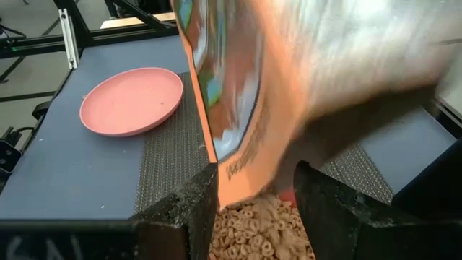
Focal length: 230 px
the coarse dark woven placemat at 175,155 horizontal side vs hand	Left.
TCP advance needed to reach the coarse dark woven placemat at 175,155	243 millimeters.
